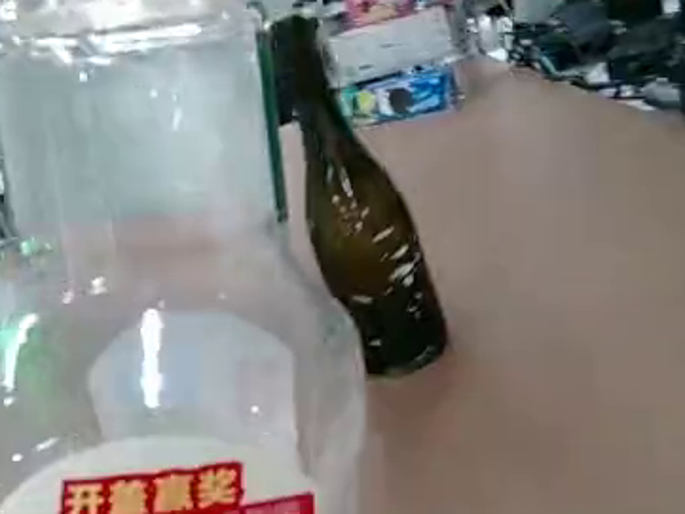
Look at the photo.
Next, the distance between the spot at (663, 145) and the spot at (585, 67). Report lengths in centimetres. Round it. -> Somewhere around 45 centimetres.
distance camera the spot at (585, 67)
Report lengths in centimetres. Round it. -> 128 centimetres or so.
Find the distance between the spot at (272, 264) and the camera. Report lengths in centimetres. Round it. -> Depth: 10 centimetres.
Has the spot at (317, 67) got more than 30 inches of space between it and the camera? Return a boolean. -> False
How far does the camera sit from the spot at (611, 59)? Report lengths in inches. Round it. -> About 48 inches.
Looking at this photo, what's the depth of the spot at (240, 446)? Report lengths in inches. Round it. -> The camera is 3 inches from the spot at (240, 446).
